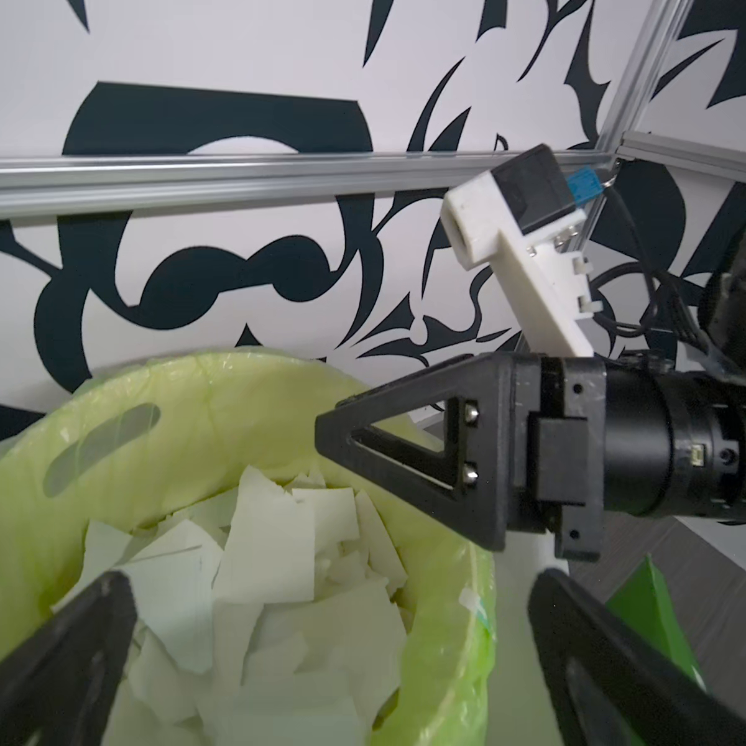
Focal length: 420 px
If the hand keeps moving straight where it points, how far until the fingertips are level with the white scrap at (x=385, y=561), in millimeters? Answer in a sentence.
The along-axis distance from the fingertips to the white scrap at (x=385, y=561) works out to 153 mm.
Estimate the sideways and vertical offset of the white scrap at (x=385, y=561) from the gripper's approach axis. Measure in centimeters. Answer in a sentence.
The gripper should go 4.6 cm to the right and 18.0 cm down.
